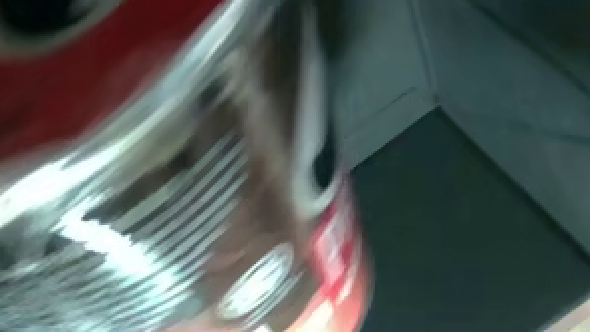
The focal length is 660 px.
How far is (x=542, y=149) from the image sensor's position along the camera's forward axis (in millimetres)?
166

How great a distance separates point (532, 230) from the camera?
191 mm

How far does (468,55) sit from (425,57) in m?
0.028

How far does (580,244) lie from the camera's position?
7.22 inches

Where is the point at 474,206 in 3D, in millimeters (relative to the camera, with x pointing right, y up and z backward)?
(54, -13, -200)

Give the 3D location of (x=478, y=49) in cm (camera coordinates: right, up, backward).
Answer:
(4.3, 2.7, -16.2)

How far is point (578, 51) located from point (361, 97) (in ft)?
0.256

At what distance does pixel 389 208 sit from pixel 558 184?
0.055 meters

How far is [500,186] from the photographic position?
20.0 cm

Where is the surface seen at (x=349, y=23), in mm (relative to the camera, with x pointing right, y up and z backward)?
(13, 35, -171)

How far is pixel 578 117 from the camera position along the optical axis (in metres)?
0.139

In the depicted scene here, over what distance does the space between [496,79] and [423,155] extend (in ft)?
0.174

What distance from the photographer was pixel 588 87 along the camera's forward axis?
12.8 cm

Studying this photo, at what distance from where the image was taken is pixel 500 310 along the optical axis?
0.606 ft

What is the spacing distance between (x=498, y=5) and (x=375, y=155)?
0.087 m

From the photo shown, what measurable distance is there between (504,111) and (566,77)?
39 mm

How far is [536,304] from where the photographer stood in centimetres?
18.2

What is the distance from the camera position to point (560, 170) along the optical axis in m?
0.164
